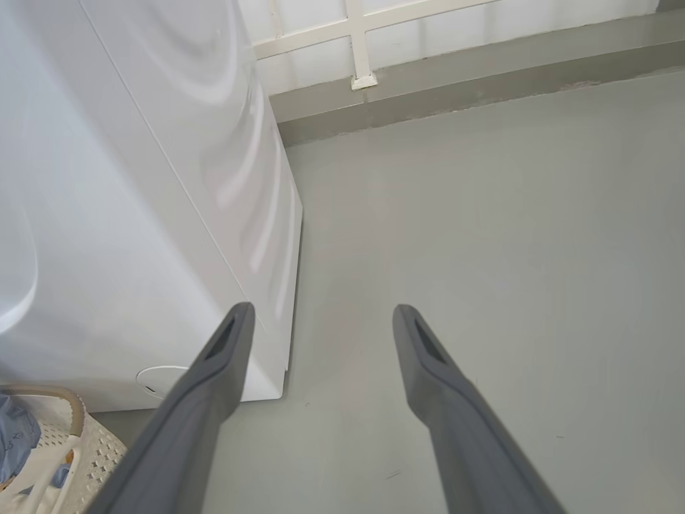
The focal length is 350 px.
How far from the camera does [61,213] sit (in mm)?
220

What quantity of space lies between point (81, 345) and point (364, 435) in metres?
0.319

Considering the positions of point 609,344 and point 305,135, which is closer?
point 609,344

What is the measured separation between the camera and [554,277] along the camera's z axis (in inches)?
20.33

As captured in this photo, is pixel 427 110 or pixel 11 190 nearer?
pixel 11 190

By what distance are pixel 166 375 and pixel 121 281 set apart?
160mm

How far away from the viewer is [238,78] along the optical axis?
428 millimetres

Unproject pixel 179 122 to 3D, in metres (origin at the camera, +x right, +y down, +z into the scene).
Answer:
(-0.129, -0.107, 0.269)

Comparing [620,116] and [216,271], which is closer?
[216,271]

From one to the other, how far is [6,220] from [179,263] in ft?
0.453

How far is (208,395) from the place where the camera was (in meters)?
0.071

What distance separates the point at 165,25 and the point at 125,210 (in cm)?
16.0

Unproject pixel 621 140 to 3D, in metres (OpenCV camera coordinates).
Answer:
(0.540, -0.227, 0.716)

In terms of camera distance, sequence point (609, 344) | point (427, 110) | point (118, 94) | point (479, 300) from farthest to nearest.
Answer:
point (427, 110) → point (479, 300) → point (609, 344) → point (118, 94)

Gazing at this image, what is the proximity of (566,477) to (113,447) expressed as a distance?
47.3 cm

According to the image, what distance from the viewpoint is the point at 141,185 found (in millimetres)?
216

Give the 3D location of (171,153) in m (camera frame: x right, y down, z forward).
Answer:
(-0.127, -0.077, 0.252)

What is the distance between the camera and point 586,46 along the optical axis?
35.56 inches

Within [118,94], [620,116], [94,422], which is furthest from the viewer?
[620,116]

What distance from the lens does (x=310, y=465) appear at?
1.288ft

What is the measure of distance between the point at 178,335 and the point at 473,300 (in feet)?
1.271

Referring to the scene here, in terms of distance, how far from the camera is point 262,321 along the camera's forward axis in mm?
391

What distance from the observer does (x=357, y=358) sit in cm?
48.0
